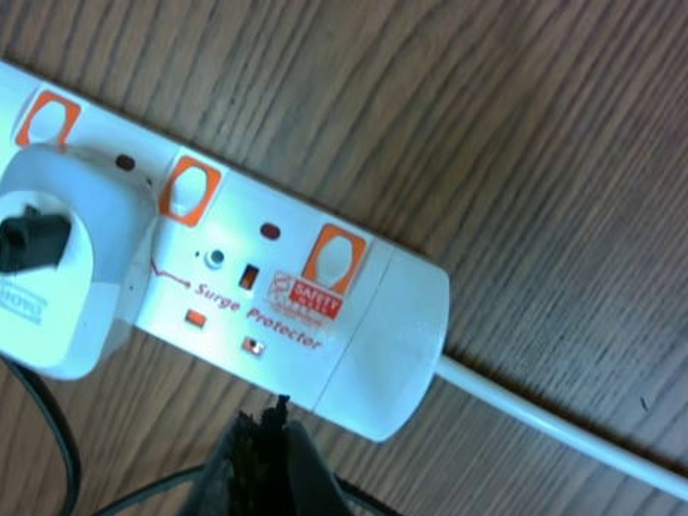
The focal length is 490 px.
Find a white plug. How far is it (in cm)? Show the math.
Position in the image: (51, 313)
Edges: (24, 365), (98, 160)
Apparent span = √((98 − 24)² + (365 − 160)²) = 218 px
Real span ≈ 6.6 cm
Distance from the camera = focal length × real span ÷ apparent span = 490 × 6.6 ÷ 218 = 14.8 cm
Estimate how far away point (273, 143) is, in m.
0.18
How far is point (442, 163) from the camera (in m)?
0.17
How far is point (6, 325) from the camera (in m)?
0.14
